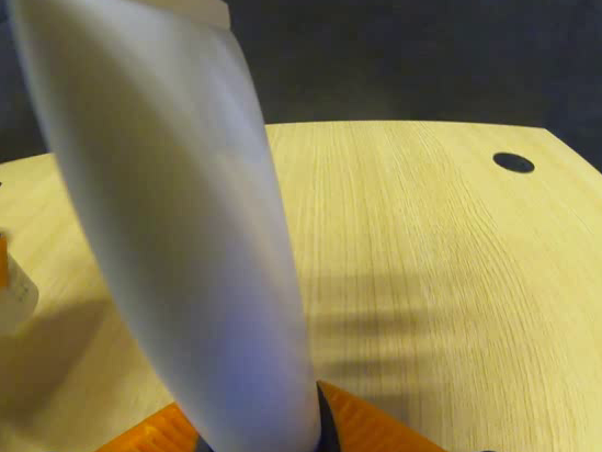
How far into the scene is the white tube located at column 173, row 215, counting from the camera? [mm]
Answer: The white tube located at column 173, row 215 sits about 59 millimetres away.
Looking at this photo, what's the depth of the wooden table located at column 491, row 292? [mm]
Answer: It's 228 millimetres away.
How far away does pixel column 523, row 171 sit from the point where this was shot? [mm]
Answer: It's 371 millimetres away.
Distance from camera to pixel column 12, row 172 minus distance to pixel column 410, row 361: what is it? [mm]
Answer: Something like 333 millimetres.
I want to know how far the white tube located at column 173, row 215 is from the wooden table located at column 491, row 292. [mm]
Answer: They're about 238 millimetres apart.
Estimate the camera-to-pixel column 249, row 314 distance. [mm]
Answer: About 72 millimetres.
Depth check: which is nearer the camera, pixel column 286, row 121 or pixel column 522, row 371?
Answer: Pixel column 522, row 371 is closer.
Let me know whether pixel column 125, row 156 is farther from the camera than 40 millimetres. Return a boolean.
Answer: true
